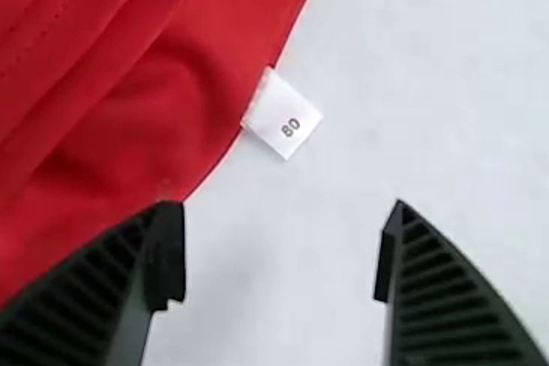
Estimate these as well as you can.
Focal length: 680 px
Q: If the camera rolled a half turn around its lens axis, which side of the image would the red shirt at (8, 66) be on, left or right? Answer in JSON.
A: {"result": "right"}
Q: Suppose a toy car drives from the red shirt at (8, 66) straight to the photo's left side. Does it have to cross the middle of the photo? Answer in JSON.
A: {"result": "no"}
